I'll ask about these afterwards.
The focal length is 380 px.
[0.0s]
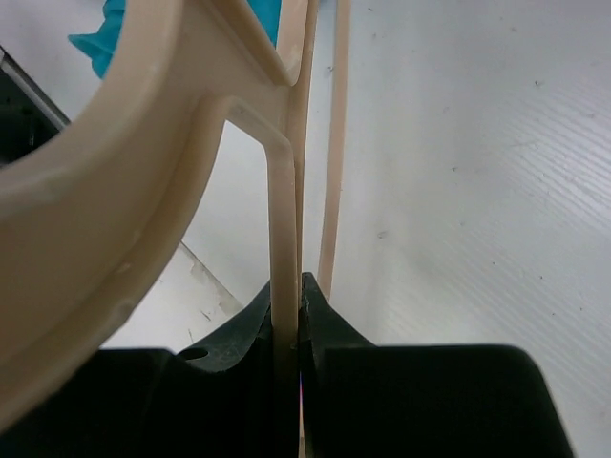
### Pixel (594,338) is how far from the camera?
20.1 centimetres.

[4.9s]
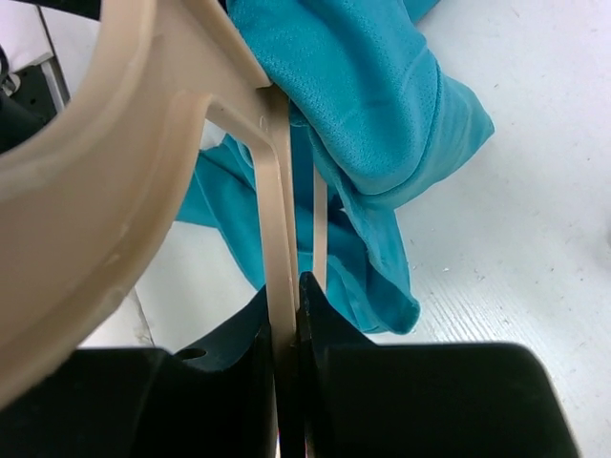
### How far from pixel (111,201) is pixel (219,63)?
4.0 centimetres.

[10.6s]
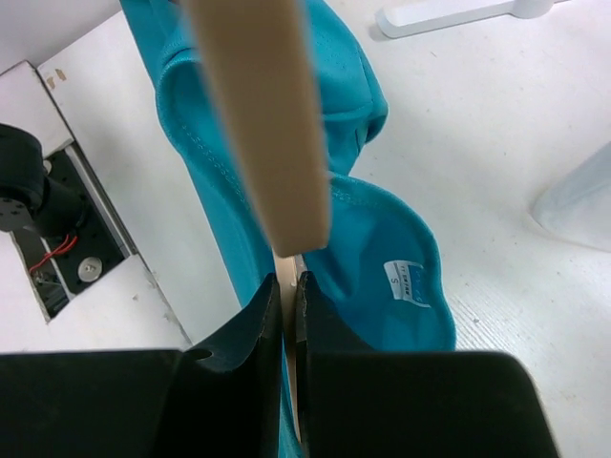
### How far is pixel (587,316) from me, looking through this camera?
33.9 centimetres.

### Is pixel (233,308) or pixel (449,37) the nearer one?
Pixel (233,308).

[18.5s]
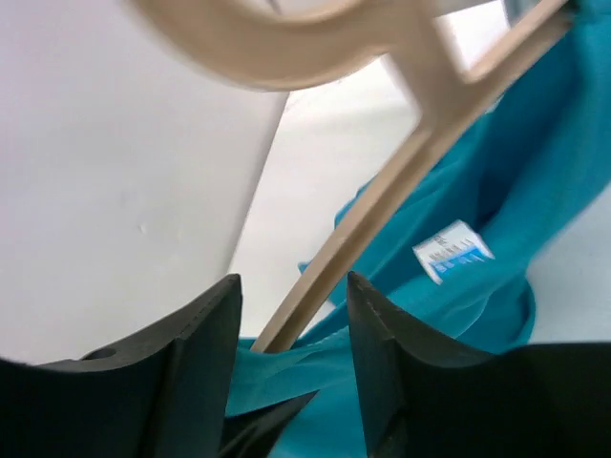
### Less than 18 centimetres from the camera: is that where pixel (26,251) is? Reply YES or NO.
NO.

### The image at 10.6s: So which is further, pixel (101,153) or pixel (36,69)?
Pixel (36,69).

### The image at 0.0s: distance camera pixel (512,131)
21.6 centimetres.

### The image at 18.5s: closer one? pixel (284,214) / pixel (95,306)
Pixel (95,306).

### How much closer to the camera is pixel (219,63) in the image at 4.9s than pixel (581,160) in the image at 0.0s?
12.2 centimetres.

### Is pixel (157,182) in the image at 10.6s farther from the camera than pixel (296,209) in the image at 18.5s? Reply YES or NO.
NO.

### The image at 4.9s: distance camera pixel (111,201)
5.9 centimetres.

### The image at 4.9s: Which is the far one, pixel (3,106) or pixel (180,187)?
Pixel (3,106).

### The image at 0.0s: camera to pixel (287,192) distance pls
9.8 centimetres.

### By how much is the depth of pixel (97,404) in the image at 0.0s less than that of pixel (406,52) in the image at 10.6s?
43.2 centimetres.

